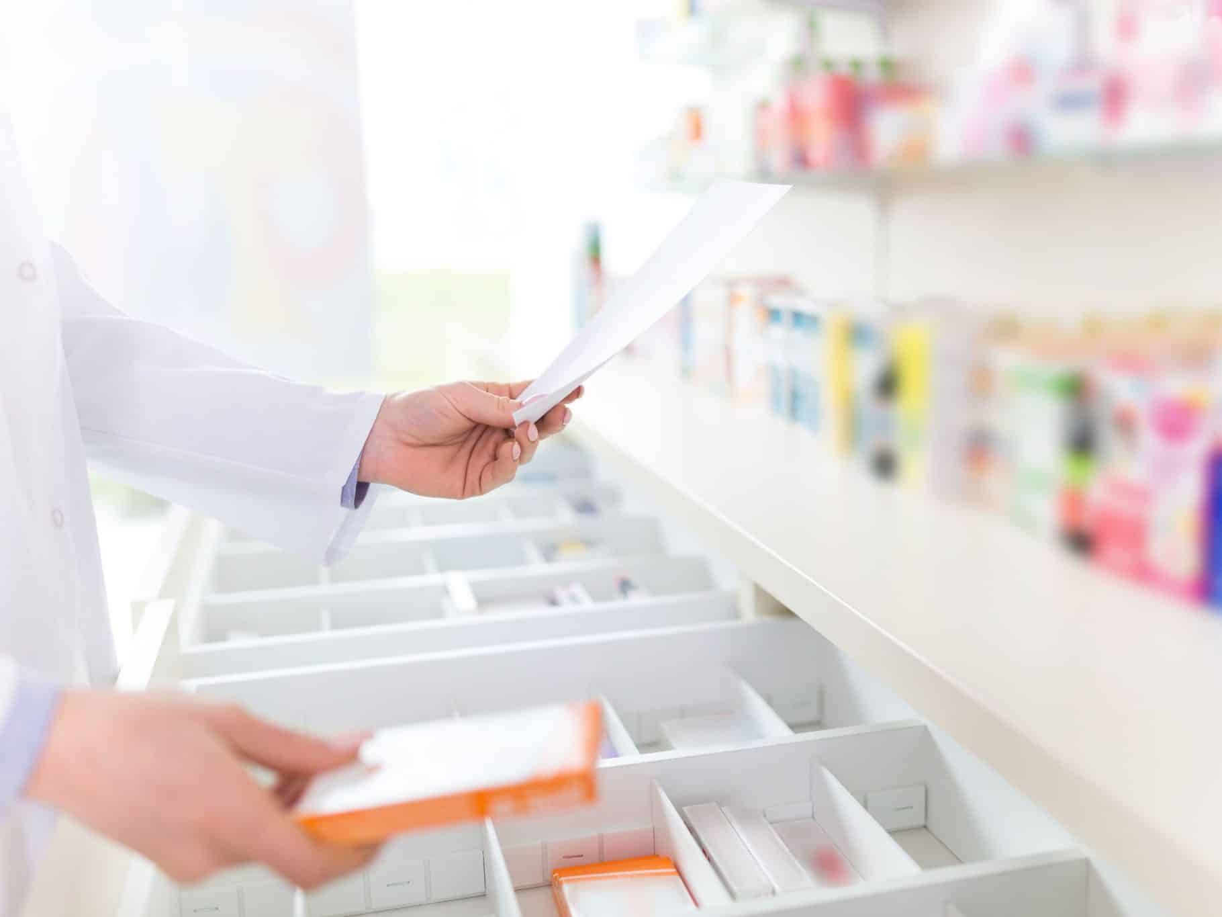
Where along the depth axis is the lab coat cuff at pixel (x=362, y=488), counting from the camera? ~1363 mm.
